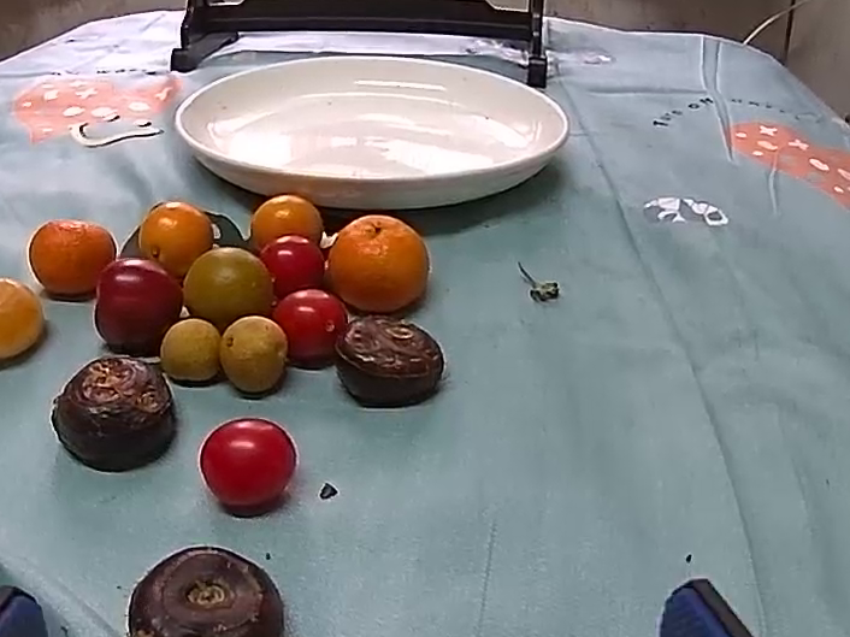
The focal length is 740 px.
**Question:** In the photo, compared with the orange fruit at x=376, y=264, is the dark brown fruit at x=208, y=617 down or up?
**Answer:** down

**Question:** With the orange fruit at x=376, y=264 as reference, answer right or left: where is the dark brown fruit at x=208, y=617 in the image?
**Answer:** left

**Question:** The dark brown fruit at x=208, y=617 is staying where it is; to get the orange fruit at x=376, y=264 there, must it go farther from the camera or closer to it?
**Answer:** closer

